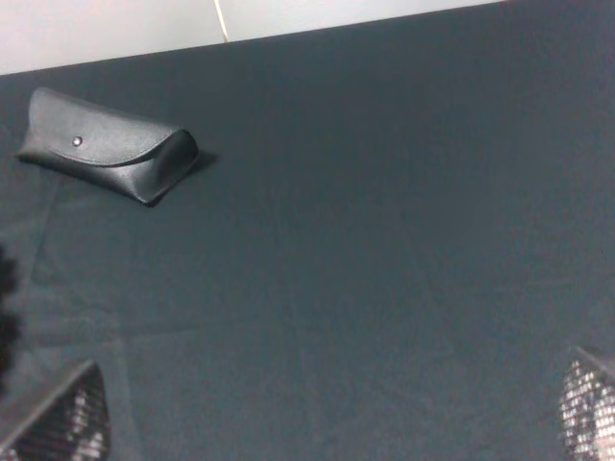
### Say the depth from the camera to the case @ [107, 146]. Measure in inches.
19.0

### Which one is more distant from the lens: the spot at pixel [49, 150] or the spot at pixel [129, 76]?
spot at pixel [129, 76]

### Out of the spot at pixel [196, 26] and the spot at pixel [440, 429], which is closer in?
spot at pixel [440, 429]

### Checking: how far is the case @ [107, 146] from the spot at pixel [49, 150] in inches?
2.5

